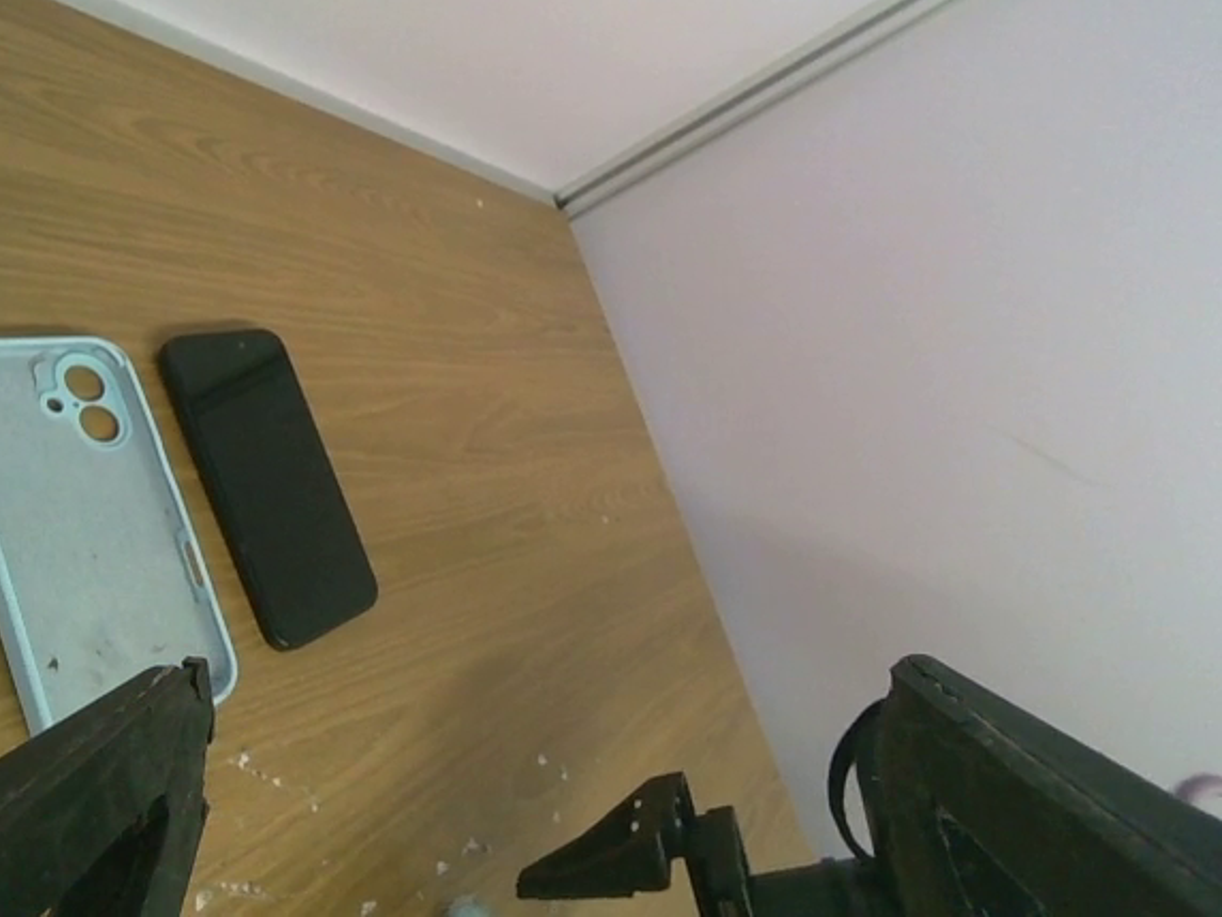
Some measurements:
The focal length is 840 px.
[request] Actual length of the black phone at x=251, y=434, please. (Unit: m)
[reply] 0.144 meters.
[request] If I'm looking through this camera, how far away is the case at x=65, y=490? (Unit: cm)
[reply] 30.3 centimeters.
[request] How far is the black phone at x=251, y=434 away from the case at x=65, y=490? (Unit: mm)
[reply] 91 millimeters.
